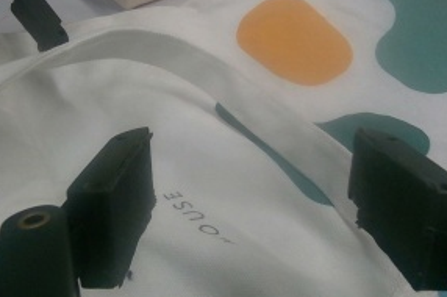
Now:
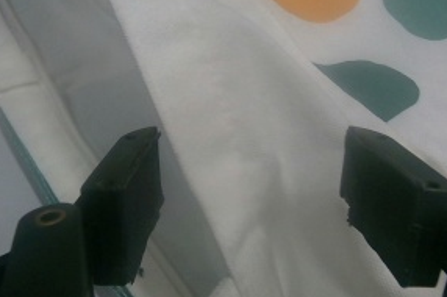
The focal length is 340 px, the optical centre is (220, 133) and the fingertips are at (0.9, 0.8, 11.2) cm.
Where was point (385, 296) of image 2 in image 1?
out of view
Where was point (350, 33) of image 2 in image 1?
[347, 92]
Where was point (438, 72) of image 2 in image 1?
out of view
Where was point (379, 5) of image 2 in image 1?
[373, 64]
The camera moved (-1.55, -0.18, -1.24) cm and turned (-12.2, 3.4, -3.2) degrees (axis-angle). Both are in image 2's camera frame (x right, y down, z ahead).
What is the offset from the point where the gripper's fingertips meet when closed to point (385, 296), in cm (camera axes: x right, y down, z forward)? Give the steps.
Same point in image 1: out of view, so can't triangulate
Depth by eye ≈ 11.7 cm
Right of the camera = (x - centre x) × depth / focal length = (385 - 220) × 11.7 / 340 = 5.7 cm
Down from the camera = (y - centre y) × depth / focal length = (296 - 133) × 11.7 / 340 = 5.6 cm
Offset = (right, down, depth) - fingertips = (5.7, 5.6, 11.7) - (0.9, 0.8, 11.2) = (4.8, 4.8, 0.5) cm
Between the fingers? no
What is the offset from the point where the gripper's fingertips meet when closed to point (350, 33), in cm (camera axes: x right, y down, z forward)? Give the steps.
Same point in image 1: (347, 92)
Lens distortion: small
Corrected for the turn = (347, 92) rotated by (12.2, -3.4, 3.2) degrees = (334, 24)
Parallax in x = 334 - 350 = -16 px
Pixels from centre = 334 - 220 = 114 px
Depth = (focal length × move right - pixels from centre × move ahead) / parallax = (340 × (-1.55) - 114 × (-1.24)) / (-16) = (-527 - (-141.36)) / (-16) = -385.64 / (-16) = 24.1 cm
Right of the camera = (x - centre x) × depth / focal length = (350 - 220) × 24.1 / 340 = 9.2 cm
Down from the camera = (y - centre y) × depth / focal length = (33 - 133) × 24.1 / 340 = -7.1 cm
Offset = (right, down, depth) - fingertips = (9.2, -7.1, 24.1) - (0.9, 0.8, 11.2) = (8.3, -7.9, 12.9) cm
Between the fingers? no
